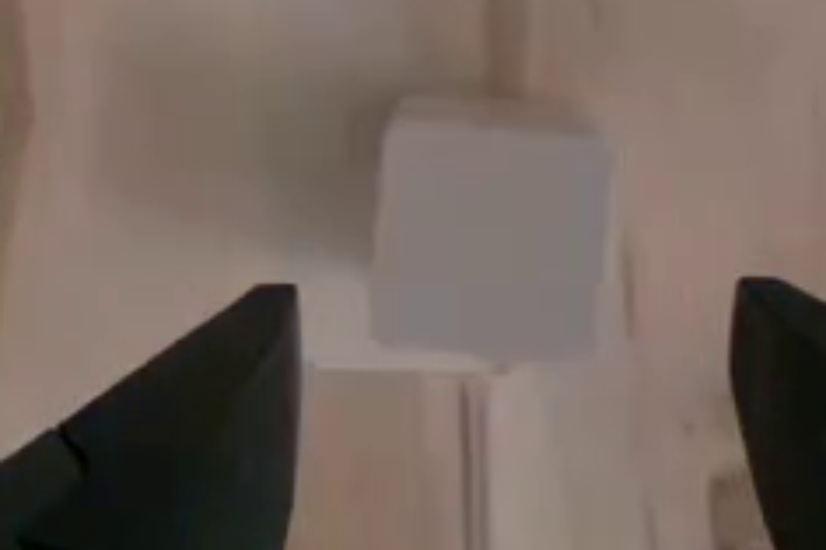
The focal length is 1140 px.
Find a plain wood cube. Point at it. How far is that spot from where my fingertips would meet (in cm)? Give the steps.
Where the fingertips would meet: pixel (531, 327), depth ≈ 10.9 cm
Plain wood cube: pixel (488, 229), depth ≈ 14.7 cm
Forward = object depth − fingertip depth = 14.7 − 10.9 = 3.8 cm
Right of the fingertips ≈ -0.2 cm
Down from the fingertips ≈ -0.6 cm
Distance = √(forward² + right² + down²) = √(3.8² + (-0.2)² + (-0.6)²) = 3.9 cm
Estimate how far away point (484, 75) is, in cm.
17.2
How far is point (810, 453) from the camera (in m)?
0.09
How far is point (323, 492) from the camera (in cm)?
18.3
